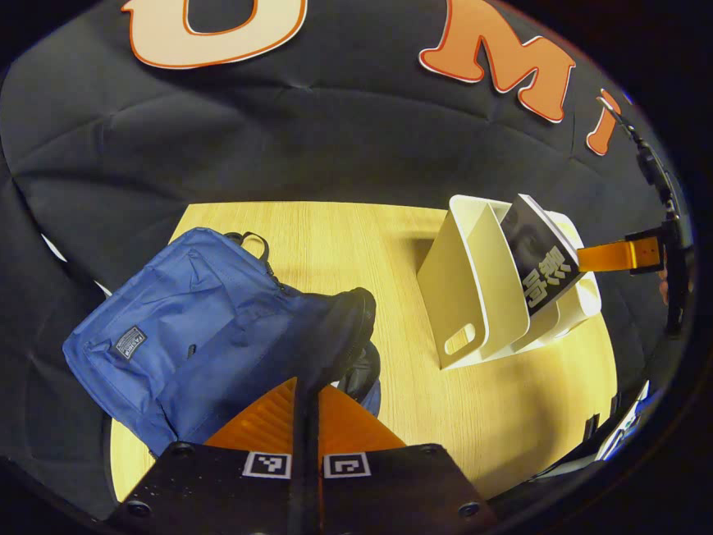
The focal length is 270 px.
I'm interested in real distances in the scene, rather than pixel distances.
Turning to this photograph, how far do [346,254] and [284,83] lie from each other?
371 mm

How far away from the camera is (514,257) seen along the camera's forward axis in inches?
14.39

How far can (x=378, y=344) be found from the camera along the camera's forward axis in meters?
0.40

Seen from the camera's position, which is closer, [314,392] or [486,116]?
[314,392]

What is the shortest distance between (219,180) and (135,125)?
0.756 ft

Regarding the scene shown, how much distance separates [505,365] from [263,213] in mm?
619

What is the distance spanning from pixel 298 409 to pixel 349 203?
0.56 metres

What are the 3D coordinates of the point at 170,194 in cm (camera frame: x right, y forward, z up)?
(-40.3, 45.5, 19.5)

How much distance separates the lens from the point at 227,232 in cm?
48.3

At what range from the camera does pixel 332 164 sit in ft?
1.56

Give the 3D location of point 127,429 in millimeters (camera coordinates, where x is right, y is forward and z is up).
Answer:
(-310, 194, -272)

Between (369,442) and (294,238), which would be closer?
(369,442)

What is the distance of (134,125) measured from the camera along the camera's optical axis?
0.876 feet

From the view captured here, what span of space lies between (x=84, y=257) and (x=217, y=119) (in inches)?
20.35

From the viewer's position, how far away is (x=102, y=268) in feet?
1.46

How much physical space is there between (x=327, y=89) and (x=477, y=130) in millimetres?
294

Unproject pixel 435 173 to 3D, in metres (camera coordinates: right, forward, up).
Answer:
(0.180, 0.522, 0.228)

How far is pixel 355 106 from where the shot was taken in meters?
0.36

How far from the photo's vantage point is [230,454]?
0.06 metres

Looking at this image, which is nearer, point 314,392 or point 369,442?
point 369,442

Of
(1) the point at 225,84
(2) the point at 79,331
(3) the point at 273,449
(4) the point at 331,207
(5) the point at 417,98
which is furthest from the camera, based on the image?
(4) the point at 331,207

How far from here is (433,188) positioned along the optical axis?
1.850 feet

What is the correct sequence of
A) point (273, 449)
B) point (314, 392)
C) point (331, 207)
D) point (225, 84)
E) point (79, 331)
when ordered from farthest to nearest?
point (331, 207), point (225, 84), point (79, 331), point (314, 392), point (273, 449)
